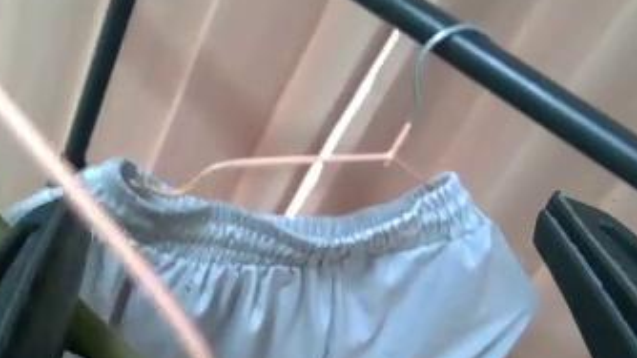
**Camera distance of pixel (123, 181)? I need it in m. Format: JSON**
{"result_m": 0.34}

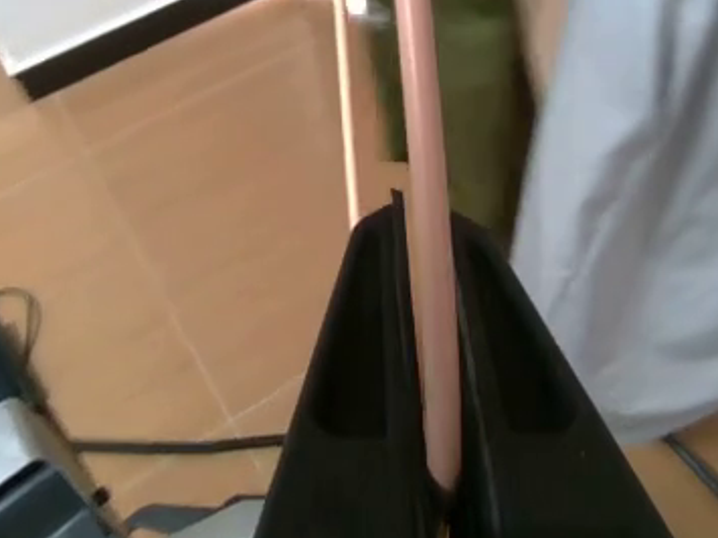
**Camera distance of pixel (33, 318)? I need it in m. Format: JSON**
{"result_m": 1.34}

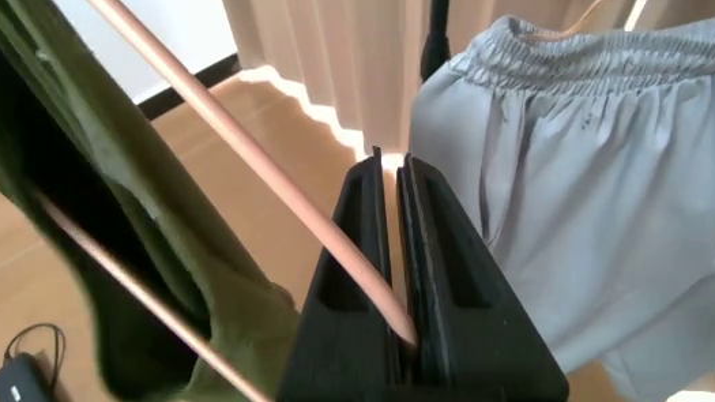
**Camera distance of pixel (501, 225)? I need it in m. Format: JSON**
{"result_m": 0.36}

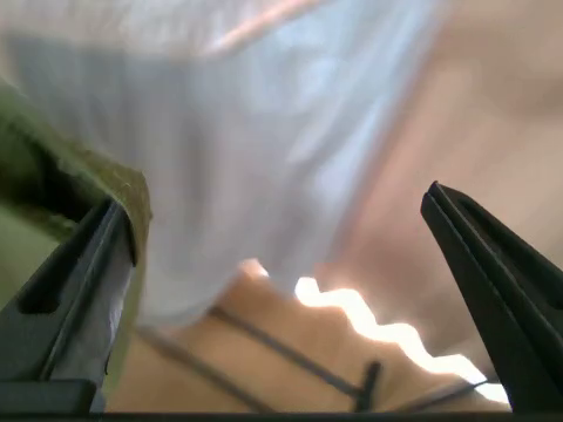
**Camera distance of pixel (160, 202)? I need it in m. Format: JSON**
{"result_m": 0.48}

